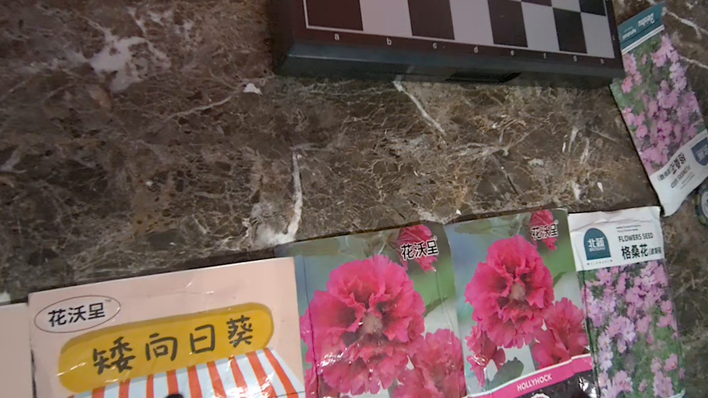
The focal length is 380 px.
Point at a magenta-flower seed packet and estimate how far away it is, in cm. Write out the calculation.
Position in the image: (653, 94)
Endpoints: (628, 20), (689, 193)
Size in pixels = sqrt((689 - 628)**2 + (193 - 20)**2) = 183 px
Actual size ~ 17.0 cm
Distance = focal length * actual size / size in pixels = 380 * 17.0 / 183 = 35.3 cm
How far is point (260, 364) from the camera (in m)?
0.194
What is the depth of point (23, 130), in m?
0.168
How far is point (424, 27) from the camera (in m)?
0.231
